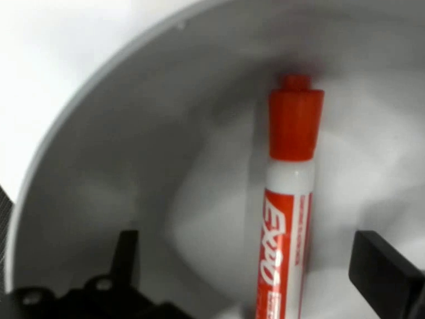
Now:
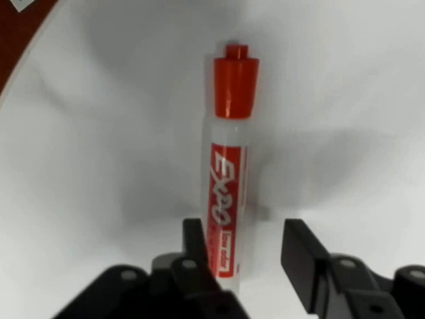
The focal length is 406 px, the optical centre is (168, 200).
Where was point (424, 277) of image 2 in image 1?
on the gripper
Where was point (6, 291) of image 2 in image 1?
out of view
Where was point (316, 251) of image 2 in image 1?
on the gripper
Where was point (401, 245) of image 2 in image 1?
out of view
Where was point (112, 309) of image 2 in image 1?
on the gripper
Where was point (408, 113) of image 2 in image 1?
out of view
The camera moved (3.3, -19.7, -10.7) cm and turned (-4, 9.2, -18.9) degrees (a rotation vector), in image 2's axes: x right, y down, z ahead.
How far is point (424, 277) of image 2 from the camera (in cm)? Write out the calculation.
In image 1: it moves with the camera, so can't triangulate
Estimated depth ~ 11.6 cm
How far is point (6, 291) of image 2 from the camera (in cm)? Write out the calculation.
In image 1: out of view, so can't triangulate
Estimated depth ~ 22.5 cm
